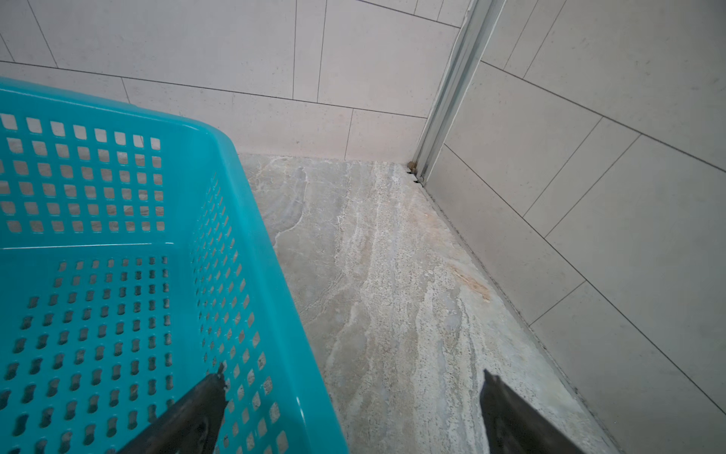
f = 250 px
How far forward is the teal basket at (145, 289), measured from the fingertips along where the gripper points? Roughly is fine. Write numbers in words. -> ten centimetres
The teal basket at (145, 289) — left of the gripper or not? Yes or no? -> yes
